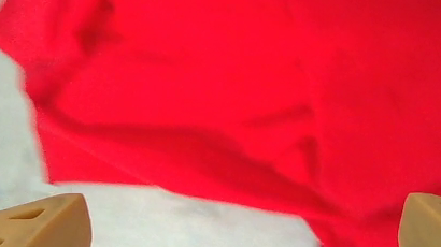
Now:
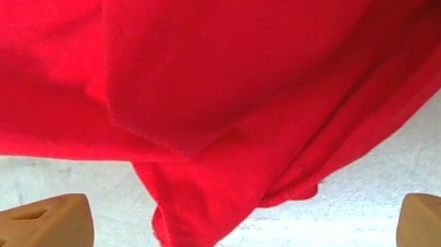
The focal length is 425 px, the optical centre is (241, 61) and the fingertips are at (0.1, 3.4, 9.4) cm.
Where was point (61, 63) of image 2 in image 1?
[253, 146]
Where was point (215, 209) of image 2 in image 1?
out of view
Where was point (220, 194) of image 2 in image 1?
out of view
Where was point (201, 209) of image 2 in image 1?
out of view
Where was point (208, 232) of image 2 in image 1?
out of view
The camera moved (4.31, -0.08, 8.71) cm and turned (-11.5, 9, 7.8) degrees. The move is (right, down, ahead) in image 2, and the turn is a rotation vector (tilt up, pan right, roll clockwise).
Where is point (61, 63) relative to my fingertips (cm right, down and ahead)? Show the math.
In image 1: (253, 146)
Lens distortion: small
Without the rotation = (253, 146) rotated by (11.5, -9, -7.8) degrees = (192, 62)
Parallax in x = 192 − 61 = 131 px
Pixels from centre = 192 − 241 = -49 px
Depth = (focal length × move right − pixels from centre × move ahead) / parallax = (425 × 4.31 − (-49) × 8.71) / 131 = (1831.75 − (-426.79)) / 131 = 2258.54 / 131 = 17.2 cm
Right of the camera = (x − centre x) × depth / focal length = (61 − 241) × 17.2 / 425 = -7.3 cm
Down from the camera = (y − centre y) × depth / focal length = (63 − 61) × 17.2 / 425 = 0.1 cm
Offset = (right, down, depth) − fingertips = (-7.3, 0.1, 17.2) − (0.1, 3.4, 9.4) = (-7.4, -3.3, 7.8) cm
If I closed now, would that point be between the fingertips? no
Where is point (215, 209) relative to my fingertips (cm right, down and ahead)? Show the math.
In image 1: out of view, so can't triangulate
Depth ≈ 13.9 cm
Right of the camera = (x − centre x) × depth / focal length = (215 − 241) × 13.9 / 425 = -0.9 cm
Down from the camera = (y − centre y) × depth / focal length = (209 − 61) × 13.9 / 425 = 4.8 cm
Offset = (right, down, depth) − fingertips = (-0.9, 4.8, 13.9) − (0.1, 3.4, 9.4) = (-1.0, 1.4, 4.5) cm
If I closed now, would that point be between the fingertips? no
